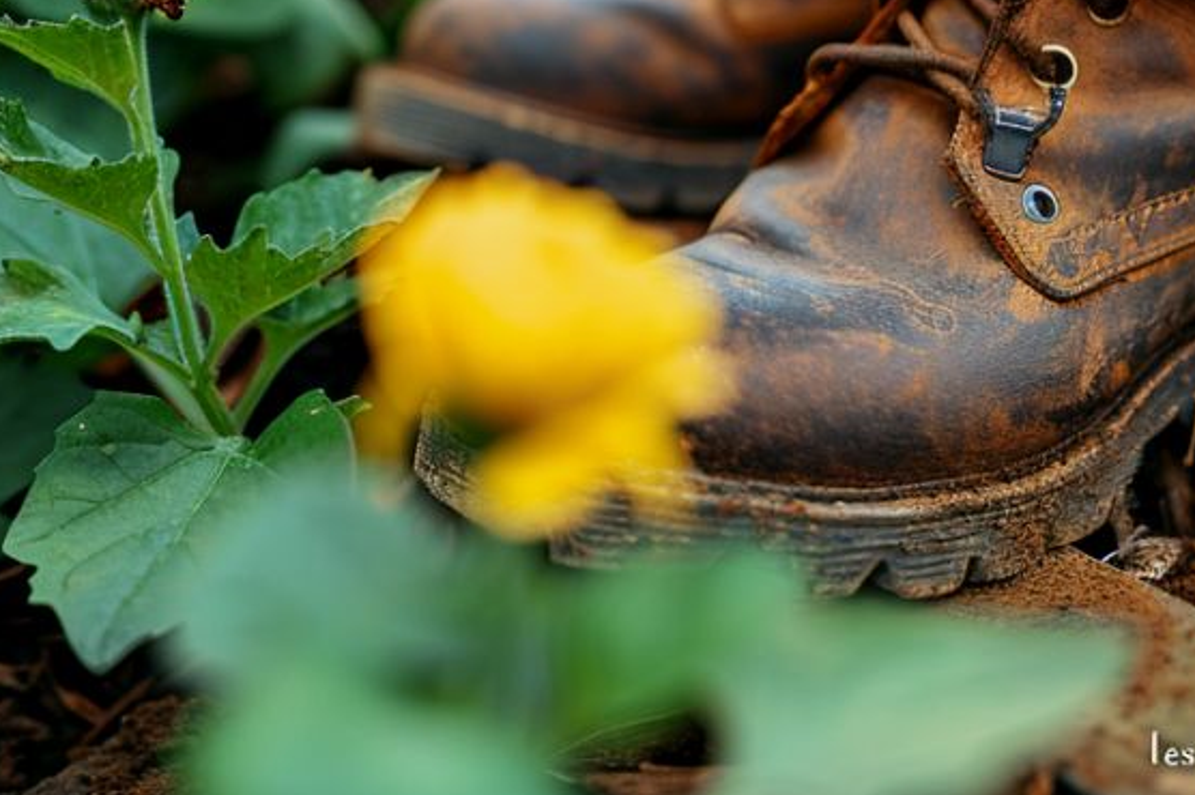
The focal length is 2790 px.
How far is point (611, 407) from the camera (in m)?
0.468
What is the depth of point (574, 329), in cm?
45.8
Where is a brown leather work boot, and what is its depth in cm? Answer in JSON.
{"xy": [1069, 110], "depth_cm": 70.5}
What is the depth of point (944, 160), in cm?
70.3
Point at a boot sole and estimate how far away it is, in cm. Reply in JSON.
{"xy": [1002, 506], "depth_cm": 67.7}
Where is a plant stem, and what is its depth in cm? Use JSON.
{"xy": [166, 226], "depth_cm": 68.3}
